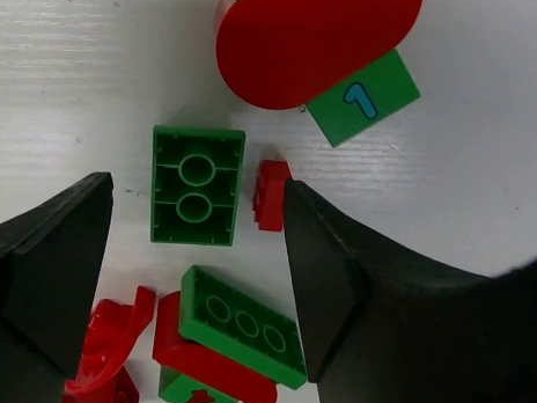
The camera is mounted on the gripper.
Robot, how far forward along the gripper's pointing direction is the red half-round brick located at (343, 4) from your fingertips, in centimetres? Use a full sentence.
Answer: The remaining forward travel before the fingers are even with the red half-round brick located at (343, 4) is 2.8 cm.
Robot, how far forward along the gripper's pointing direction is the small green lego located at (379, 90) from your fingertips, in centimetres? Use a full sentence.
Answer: The remaining forward travel before the fingers are even with the small green lego located at (379, 90) is 1.8 cm.
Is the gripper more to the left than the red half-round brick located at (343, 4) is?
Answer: yes
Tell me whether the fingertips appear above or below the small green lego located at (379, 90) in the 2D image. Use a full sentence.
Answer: The fingertips appear below the small green lego located at (379, 90) in the 2D image.
